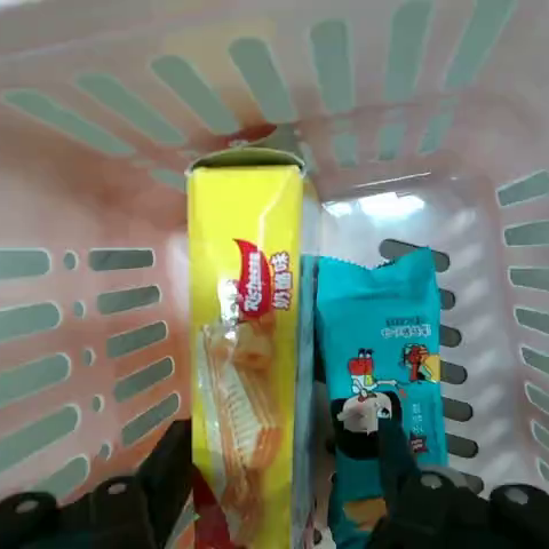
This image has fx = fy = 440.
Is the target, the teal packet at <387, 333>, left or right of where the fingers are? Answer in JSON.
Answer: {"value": "right"}
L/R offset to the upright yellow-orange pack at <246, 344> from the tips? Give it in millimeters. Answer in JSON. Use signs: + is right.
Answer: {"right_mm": -10}
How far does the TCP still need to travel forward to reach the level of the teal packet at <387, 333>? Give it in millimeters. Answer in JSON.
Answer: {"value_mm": 29}
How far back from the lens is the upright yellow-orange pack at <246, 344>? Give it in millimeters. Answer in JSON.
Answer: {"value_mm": 121}
